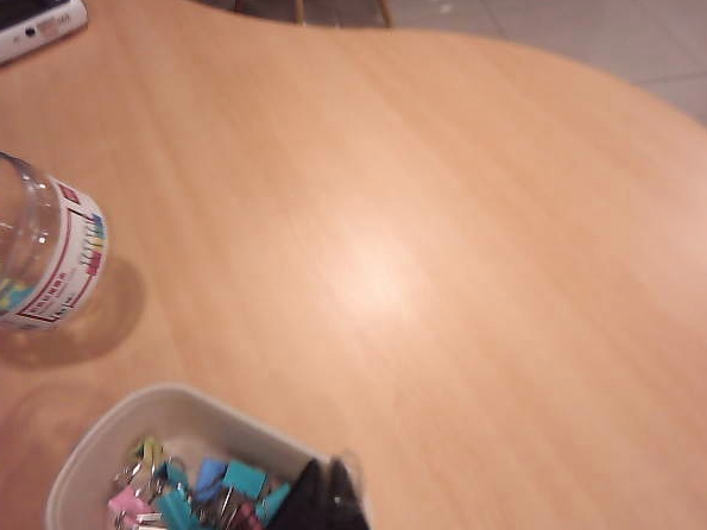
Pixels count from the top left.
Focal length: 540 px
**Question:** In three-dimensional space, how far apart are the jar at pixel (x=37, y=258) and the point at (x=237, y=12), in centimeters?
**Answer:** 218.2 centimeters

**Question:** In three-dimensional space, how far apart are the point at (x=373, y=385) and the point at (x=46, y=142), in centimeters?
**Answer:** 47.0 centimeters

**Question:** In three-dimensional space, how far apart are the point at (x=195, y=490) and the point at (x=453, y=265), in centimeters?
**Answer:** 26.7 centimeters

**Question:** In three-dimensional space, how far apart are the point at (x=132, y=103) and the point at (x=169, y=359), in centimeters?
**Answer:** 36.2 centimeters

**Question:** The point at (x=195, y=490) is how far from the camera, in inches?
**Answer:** 13.9 inches

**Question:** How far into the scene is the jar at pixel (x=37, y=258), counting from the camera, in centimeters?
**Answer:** 31.4 centimeters

